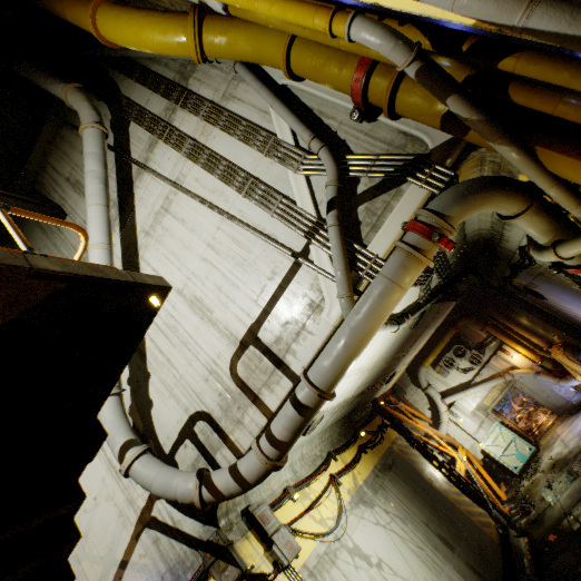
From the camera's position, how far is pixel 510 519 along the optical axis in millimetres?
15894

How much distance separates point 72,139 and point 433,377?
21.6m

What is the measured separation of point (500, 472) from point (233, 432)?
19.3 meters

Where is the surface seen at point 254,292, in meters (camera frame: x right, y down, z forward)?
(-0.73, 0.02, 6.97)

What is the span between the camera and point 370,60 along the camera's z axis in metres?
5.24

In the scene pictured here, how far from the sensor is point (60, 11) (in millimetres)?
7684

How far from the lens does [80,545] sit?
6.86 meters

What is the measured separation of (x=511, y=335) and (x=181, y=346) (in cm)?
1899

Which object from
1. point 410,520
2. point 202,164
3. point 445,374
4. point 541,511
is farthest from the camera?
point 445,374

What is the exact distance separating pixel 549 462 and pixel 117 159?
70.0 ft

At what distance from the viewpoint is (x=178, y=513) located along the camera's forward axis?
7.10 meters

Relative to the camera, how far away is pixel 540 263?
9.97 meters

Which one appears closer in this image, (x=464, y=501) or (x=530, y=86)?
(x=530, y=86)

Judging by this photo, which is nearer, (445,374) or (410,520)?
(410,520)

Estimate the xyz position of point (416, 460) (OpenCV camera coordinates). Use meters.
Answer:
(5.18, 7.00, 15.46)

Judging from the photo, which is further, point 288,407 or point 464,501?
point 464,501

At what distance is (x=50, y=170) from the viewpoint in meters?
10.8

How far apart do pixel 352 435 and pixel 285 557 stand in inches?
281

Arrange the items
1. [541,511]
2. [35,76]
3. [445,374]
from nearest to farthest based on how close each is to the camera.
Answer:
[35,76] < [541,511] < [445,374]

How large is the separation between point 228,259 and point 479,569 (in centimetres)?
1179

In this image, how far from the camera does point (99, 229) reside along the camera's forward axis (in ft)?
24.5

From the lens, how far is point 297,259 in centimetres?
647

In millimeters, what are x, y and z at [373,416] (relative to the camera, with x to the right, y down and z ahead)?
(3728, 5725, 16798)
